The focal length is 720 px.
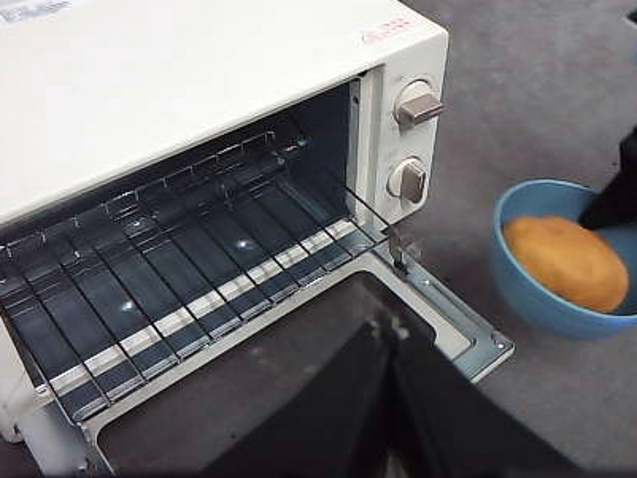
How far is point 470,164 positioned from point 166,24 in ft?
1.124

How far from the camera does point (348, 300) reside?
595mm

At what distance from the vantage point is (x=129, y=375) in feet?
1.705

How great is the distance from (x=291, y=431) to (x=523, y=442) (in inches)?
1.08

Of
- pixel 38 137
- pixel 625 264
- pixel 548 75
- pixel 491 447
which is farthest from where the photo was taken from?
pixel 548 75

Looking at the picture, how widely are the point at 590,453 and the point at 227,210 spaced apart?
1.124 feet

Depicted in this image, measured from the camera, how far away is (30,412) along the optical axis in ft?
1.583

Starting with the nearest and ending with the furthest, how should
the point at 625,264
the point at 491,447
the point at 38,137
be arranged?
the point at 491,447 < the point at 38,137 < the point at 625,264

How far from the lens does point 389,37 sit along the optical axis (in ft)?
1.606

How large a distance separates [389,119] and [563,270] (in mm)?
166

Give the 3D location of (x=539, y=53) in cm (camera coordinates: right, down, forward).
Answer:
(27.4, -23.1, 86.3)

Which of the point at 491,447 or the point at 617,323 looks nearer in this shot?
the point at 491,447

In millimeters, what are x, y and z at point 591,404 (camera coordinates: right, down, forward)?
(201, 122, 526)

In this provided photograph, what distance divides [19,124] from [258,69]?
0.467ft

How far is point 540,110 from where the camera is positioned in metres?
0.781

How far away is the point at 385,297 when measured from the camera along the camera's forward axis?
0.597m

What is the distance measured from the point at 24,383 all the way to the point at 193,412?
118mm

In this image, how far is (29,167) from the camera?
40.2 cm

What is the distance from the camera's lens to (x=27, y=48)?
1.586 ft

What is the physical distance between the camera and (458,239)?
2.111 feet

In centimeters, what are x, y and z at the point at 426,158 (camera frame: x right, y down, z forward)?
(8.8, -6.6, 58.2)

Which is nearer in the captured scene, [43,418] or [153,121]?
[153,121]

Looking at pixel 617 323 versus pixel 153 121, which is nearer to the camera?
pixel 153 121
